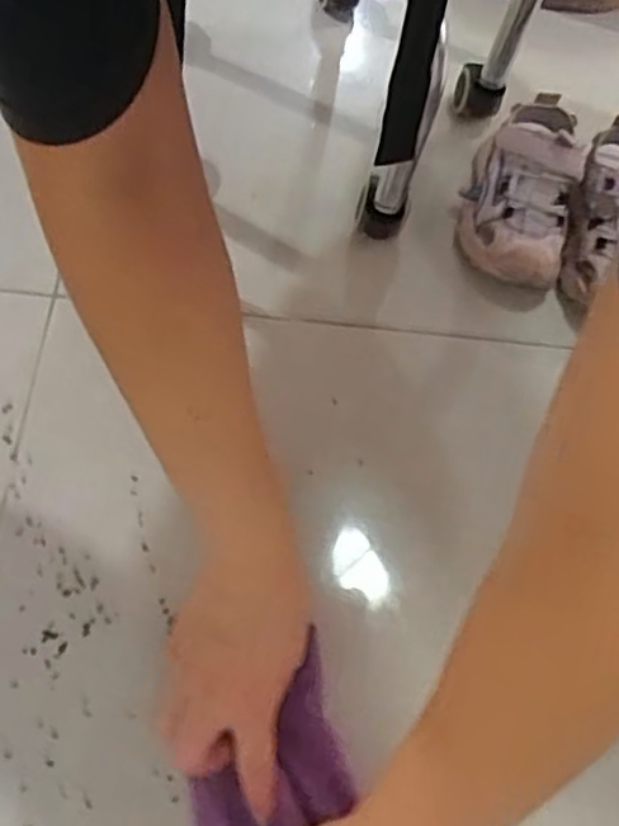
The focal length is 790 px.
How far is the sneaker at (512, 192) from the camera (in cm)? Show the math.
Edge pixels: (547, 94), (503, 283)
Actual span parallel to the image plane ~ 17.8 cm
Span in pixels = sqrt((547 - 503)**2 + (283 - 94)**2) = 194 px
Depth = focal length * actual span / span in pixels = 790 * 17.8 / 194 = 72.5 cm
